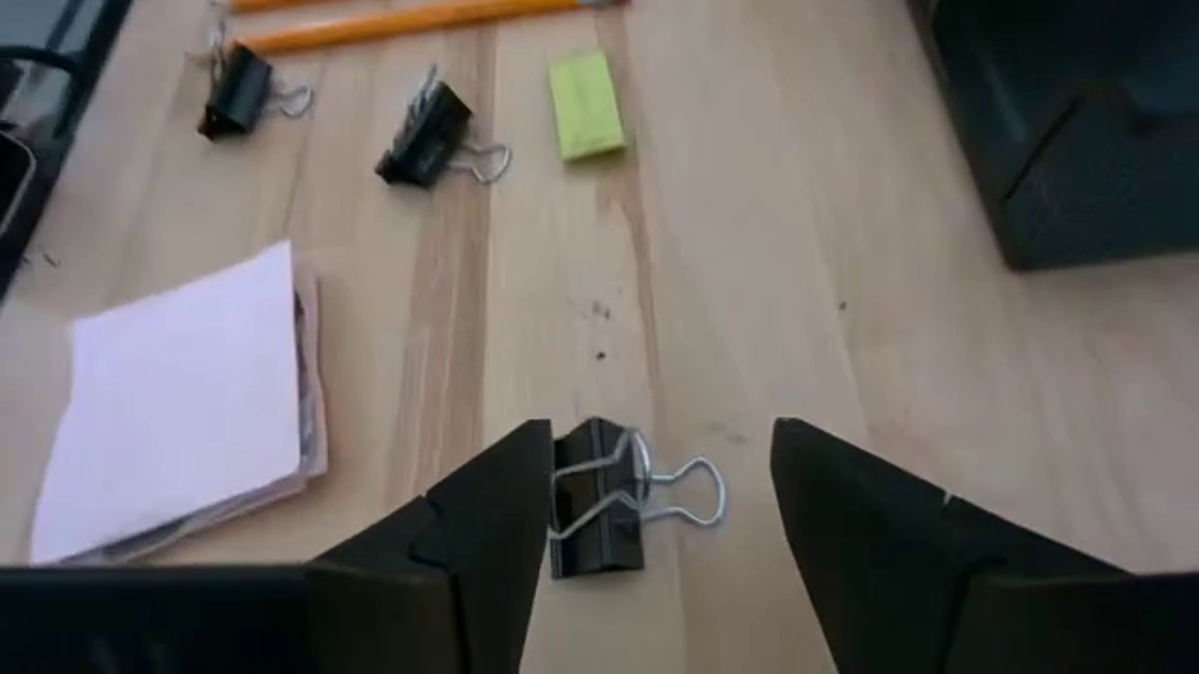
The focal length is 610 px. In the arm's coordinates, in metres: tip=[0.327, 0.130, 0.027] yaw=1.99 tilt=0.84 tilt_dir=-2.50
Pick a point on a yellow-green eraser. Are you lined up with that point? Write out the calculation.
Yellow-green eraser: pixel (589, 130)
Where the gripper would land, going straight down: (686, 490)
Error right in the image ≈ -0.022 m
Error up in the image ≈ 0.110 m
Image right, in the arm's axes = (cos(yaw), sin(yaw)) = (cos(1.99), sin(1.99)) = (-0.407, 0.913)
Image up, in the arm's axes = (-sin(yaw), cos(yaw)) = (-0.913, -0.407)
Move = error right × image right + error up × image up = -0.022 × (-0.407, 0.913) + 0.110 × (-0.913, -0.407) = (-0.091, -0.065) m
Goal = tip + move = (0.327, 0.130) + (-0.091, -0.065) = (0.236, 0.065) m
Length of the move = √((-0.091)² + (-0.065)²) = 0.112 m
Lined up (within 0.02 m)? 0.112 ≥ 0.02, so no
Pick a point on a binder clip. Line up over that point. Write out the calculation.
Binder clip: pixel (602, 478)
Where the gripper would land, going straight down: (686, 490)
Error right in the image ≈ -0.019 m
Error up in the image ≈ 0.002 m
Image right, in the arm's axes = (cos(yaw), sin(yaw)) = (cos(1.99), sin(1.99)) = (-0.407, 0.913)
Image up, in the arm's axes = (-sin(yaw), cos(yaw)) = (-0.913, -0.407)
Move = error right × image right + error up × image up = -0.019 × (-0.407, 0.913) + 0.002 × (-0.913, -0.407) = (0.006, -0.018) m
Goal = tip + move = (0.327, 0.130) + (0.006, -0.018) = (0.333, 0.112) m
Length of the move = √(0.006² + (-0.018)²) = 0.019 m
Lined up already (within 0.02 m)? 0.019 < 0.02, so yes
